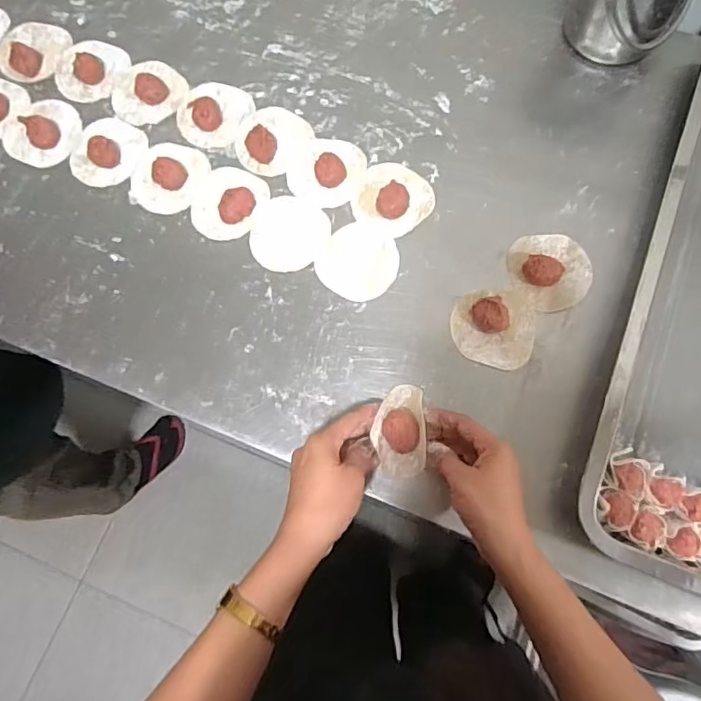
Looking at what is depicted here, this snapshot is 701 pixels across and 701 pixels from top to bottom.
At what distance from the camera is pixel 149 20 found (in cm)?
64.1

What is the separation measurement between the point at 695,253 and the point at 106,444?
128.1 cm

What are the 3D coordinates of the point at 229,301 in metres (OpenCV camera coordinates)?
(-0.121, -0.052, 0.553)

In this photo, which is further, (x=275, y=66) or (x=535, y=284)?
(x=275, y=66)

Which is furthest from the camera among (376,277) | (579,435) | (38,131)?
(38,131)

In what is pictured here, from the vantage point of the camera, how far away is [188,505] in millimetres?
1308

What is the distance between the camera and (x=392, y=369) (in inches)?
20.53

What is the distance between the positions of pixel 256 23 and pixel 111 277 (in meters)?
0.35

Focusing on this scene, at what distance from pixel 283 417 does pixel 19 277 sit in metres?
0.32

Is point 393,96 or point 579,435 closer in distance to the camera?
point 579,435

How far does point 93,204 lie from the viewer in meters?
0.59

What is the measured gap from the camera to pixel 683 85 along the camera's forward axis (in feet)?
1.88

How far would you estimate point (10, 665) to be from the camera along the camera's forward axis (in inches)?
50.27

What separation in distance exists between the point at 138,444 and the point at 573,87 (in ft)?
3.70

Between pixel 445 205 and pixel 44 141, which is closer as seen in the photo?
pixel 445 205

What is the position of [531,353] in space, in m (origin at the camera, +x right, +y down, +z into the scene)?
(0.176, 0.002, 0.510)

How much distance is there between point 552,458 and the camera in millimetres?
493

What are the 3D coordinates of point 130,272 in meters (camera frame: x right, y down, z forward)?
(-0.226, -0.083, 0.573)

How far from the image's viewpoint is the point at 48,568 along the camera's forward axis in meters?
1.29

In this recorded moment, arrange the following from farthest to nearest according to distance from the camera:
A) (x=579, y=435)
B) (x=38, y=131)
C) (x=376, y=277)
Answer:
1. (x=38, y=131)
2. (x=376, y=277)
3. (x=579, y=435)

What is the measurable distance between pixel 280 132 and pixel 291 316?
212 mm

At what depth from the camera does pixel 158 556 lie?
1.29 metres

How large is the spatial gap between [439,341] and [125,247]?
1.125ft
